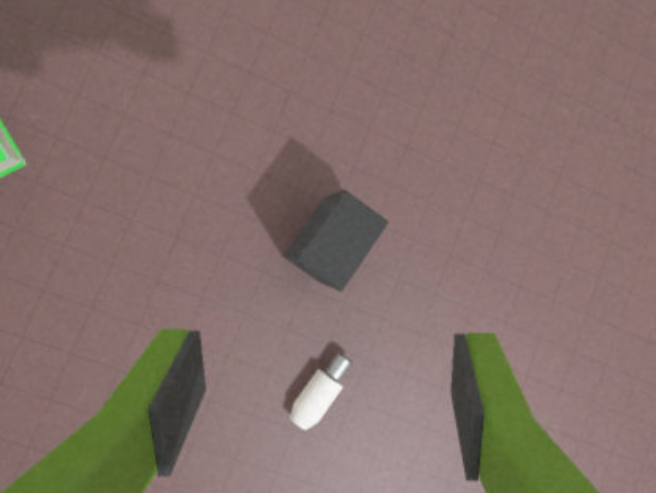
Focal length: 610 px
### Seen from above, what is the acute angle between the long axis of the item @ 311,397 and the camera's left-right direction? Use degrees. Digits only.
53

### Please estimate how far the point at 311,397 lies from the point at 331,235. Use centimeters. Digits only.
9

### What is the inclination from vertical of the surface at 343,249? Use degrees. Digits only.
90

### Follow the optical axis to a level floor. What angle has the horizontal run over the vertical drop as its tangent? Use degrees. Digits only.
10

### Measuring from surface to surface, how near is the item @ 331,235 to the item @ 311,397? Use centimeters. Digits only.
4

